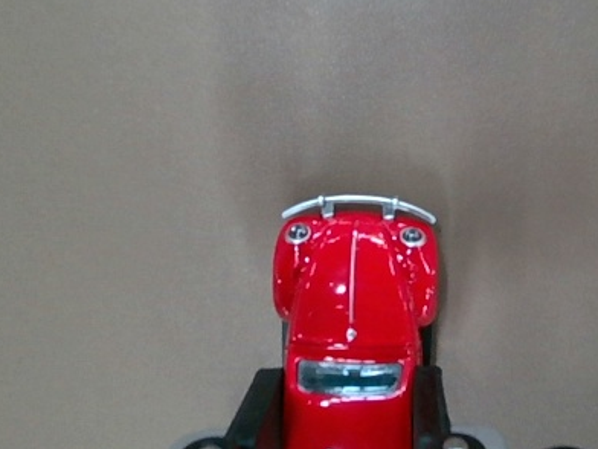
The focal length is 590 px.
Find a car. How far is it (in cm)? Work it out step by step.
Position in the image: (356, 258)
Edge pixels: (284, 366), (415, 366)
Size in pixels = 415 − 284 = 131 px
True size ≈ 3.2 cm
Distance from the camera = focal length × true size ÷ size in pixels = 590 × 3.2 ÷ 131 = 14.4 cm
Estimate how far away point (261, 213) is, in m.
0.177
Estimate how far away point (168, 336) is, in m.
0.184
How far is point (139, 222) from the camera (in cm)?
17.9
